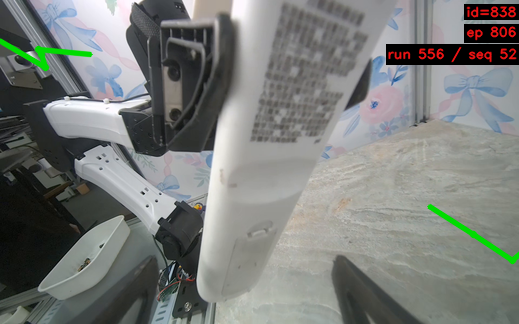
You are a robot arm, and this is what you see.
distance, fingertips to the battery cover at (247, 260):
1.4 centimeters
